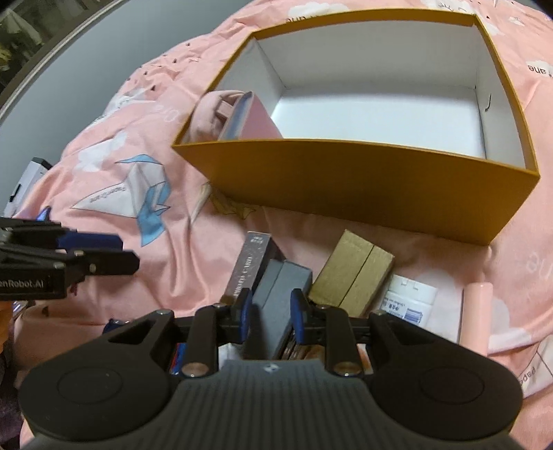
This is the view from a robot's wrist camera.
Identify whichever of the plain grey wall @ 90,52 and the rumpled pink quilt @ 145,221 lies farther from the camera. -> The plain grey wall.
Identify whichever of the surface at 91,86 and the surface at 303,218 lies farther from the camera. -> The surface at 91,86.
Identify whichever of the surface at 190,202 and the surface at 162,72 lies farther from the camera. -> The surface at 162,72.
